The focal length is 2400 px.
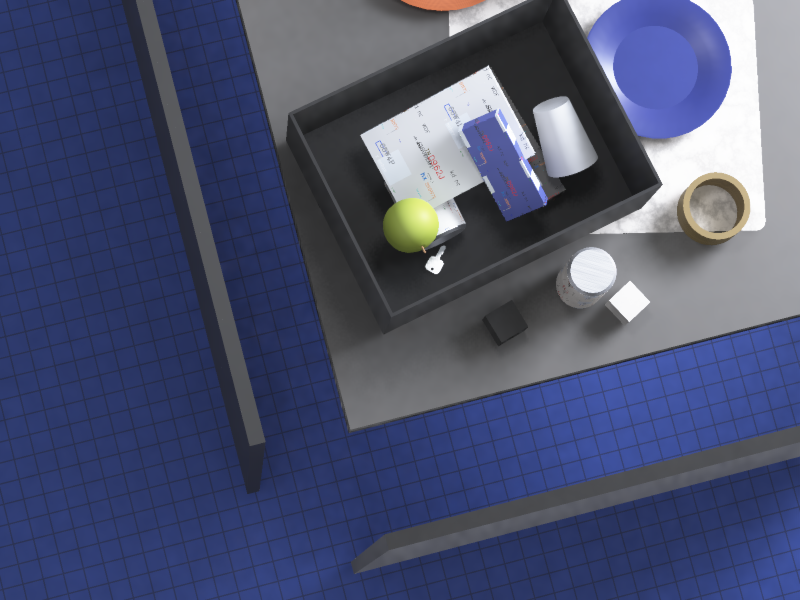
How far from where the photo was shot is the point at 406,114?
10.434 ft

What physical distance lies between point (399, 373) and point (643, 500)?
0.76 meters

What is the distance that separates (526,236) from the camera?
3293 millimetres

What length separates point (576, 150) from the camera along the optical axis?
3199mm

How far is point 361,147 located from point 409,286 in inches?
8.02

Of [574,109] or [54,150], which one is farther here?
[54,150]

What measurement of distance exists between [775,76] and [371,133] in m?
0.59

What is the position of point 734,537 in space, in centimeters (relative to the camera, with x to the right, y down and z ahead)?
(54.0, 38.3, 386.5)

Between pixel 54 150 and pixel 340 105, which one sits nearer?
pixel 340 105

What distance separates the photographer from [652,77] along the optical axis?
10.946 feet

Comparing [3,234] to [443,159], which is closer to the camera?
[443,159]

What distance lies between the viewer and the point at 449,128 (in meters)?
3.18

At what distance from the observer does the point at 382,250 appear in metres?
3.28

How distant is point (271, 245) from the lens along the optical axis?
12.745 feet

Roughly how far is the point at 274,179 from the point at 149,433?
460mm

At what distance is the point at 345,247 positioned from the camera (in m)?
3.21

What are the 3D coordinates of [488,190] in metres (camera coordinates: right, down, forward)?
(0.122, -0.151, 3.299)
